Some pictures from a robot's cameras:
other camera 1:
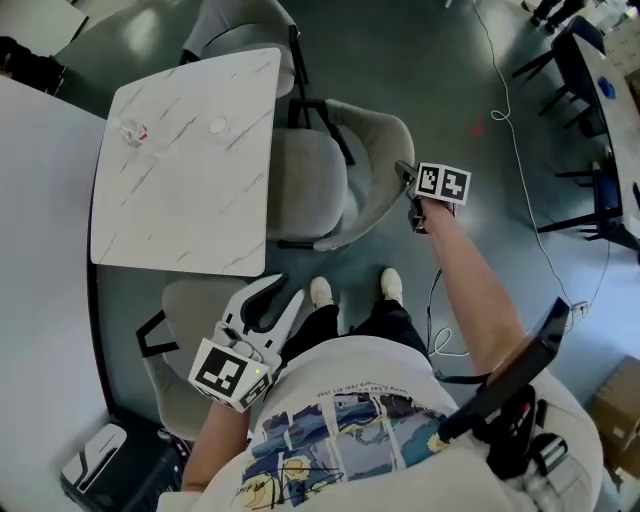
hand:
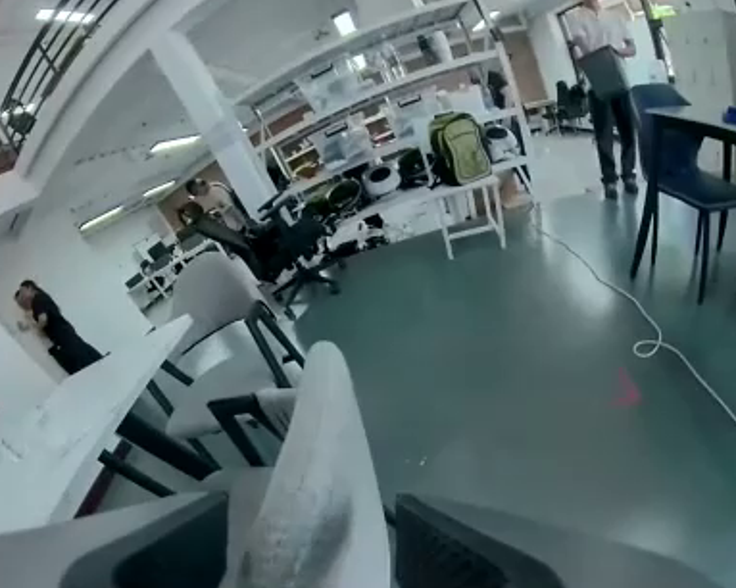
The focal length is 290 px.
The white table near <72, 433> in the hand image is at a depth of 0.3m.
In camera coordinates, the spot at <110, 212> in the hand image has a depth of 4.1m.
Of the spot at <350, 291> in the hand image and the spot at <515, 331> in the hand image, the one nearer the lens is the spot at <515, 331> in the hand image.
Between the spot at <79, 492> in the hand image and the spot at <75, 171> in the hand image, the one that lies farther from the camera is the spot at <75, 171> in the hand image.
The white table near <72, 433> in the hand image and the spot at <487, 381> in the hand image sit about 1.2m from each other.
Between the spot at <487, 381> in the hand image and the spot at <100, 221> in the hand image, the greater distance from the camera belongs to the spot at <100, 221> in the hand image.
